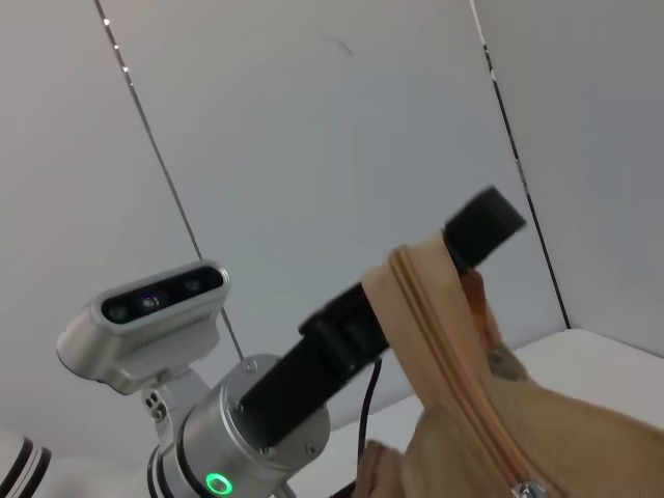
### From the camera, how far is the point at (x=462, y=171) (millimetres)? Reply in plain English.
The distance between the lens and the point at (x=462, y=171) is 780 mm.

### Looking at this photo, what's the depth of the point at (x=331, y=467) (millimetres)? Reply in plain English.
Judging by eye, the point at (x=331, y=467) is 701 mm from the camera.

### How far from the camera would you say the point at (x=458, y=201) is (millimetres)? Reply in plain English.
Judging by eye, the point at (x=458, y=201) is 784 mm from the camera.

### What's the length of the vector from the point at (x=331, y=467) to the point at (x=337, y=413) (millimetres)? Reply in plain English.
The point at (x=331, y=467) and the point at (x=337, y=413) are 87 mm apart.

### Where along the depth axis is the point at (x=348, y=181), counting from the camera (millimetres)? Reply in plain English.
The depth of the point at (x=348, y=181) is 749 mm.

